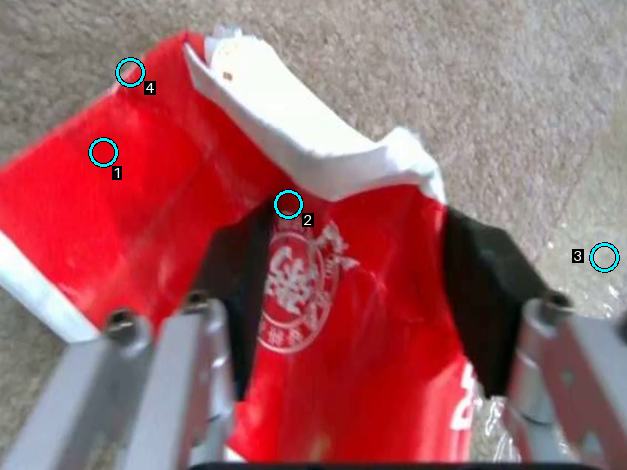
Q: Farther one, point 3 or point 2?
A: point 3
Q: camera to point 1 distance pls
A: 11.5 cm
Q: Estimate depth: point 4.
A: 12.8 cm
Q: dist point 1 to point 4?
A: 2.8 cm
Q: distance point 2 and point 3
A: 17.4 cm
